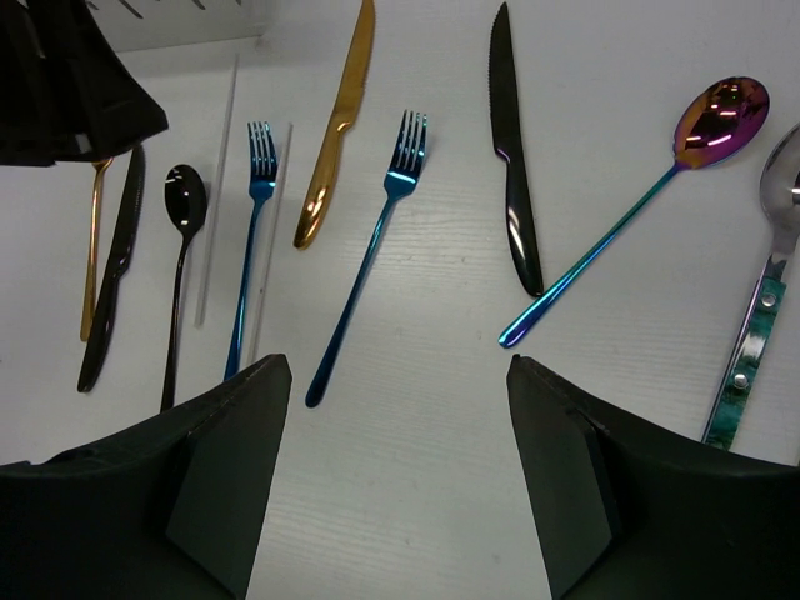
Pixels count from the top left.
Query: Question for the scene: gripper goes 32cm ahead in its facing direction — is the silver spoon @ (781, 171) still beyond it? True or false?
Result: False
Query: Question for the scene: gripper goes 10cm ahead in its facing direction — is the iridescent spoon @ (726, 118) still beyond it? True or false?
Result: True
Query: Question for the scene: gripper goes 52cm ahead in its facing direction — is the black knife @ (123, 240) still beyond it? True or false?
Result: False
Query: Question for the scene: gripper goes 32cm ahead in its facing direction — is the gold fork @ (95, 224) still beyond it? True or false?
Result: False
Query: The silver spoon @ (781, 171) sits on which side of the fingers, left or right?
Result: Right
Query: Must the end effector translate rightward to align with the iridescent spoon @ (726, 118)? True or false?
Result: True
